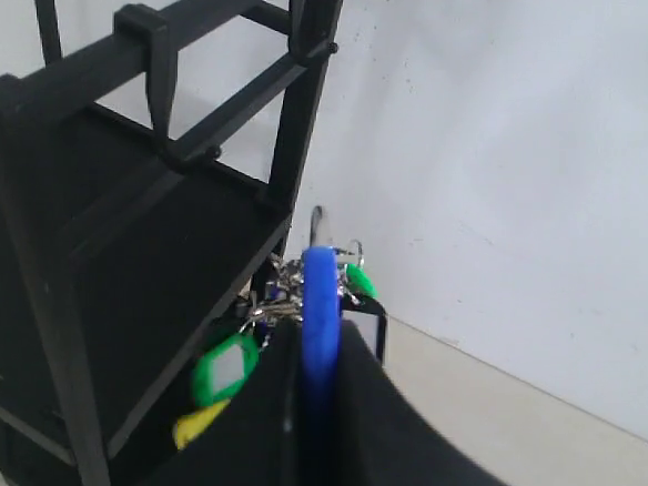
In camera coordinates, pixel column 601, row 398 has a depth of 55 centimeters.
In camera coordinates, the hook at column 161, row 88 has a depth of 17 centimeters.
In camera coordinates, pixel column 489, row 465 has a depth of 51 centimeters.
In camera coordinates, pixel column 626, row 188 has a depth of 40 centimeters.
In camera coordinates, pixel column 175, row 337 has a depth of 32 centimeters.
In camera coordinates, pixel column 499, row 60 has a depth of 37 centimeters.
